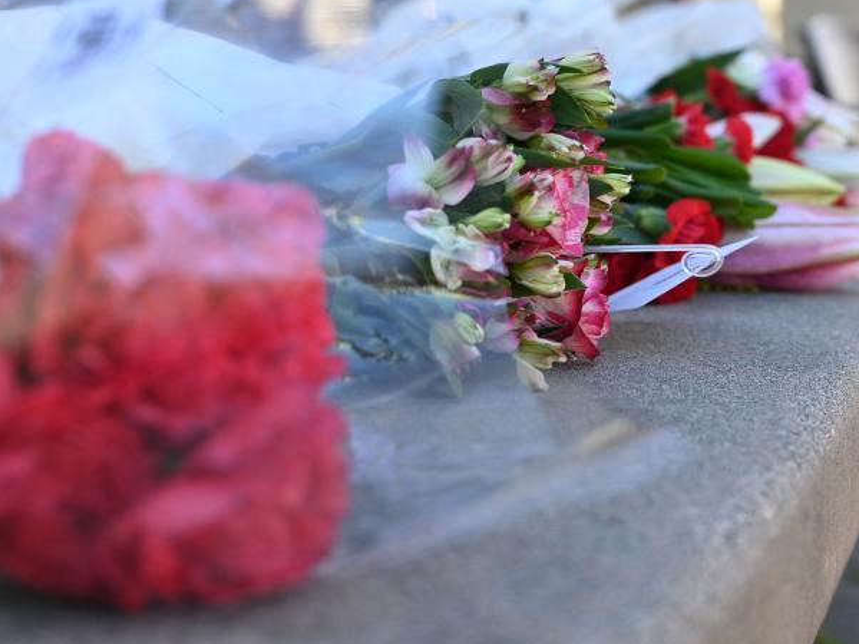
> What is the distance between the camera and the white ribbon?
Approximately 116.4 centimetres.
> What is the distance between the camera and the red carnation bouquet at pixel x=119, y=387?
82.9 centimetres or so.
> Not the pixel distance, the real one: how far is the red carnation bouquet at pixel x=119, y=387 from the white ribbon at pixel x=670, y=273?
Around 41.0 centimetres.
